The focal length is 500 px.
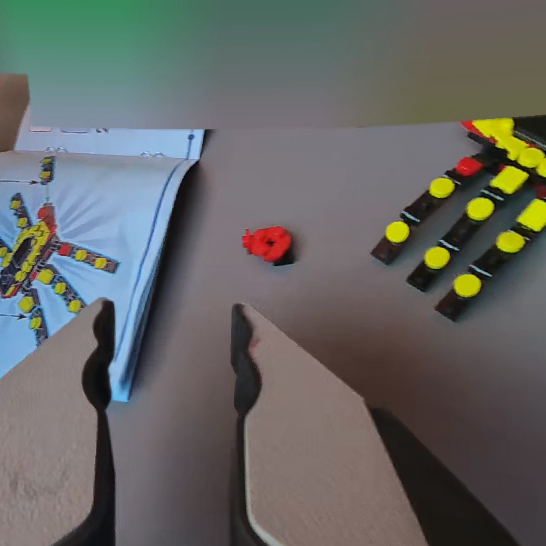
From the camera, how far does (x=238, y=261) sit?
0.221 meters

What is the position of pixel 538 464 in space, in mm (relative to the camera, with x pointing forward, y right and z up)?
(171, 82, -63)

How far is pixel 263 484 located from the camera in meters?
0.075

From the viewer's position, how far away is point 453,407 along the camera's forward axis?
183mm

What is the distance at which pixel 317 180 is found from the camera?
0.249 m

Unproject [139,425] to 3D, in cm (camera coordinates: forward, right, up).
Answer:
(17.4, -5.0, -5.7)

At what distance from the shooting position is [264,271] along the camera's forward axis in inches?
8.56

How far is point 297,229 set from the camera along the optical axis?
0.231m

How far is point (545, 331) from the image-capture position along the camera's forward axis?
201mm

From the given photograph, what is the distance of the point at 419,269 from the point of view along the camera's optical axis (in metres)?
0.212

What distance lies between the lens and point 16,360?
0.183 m
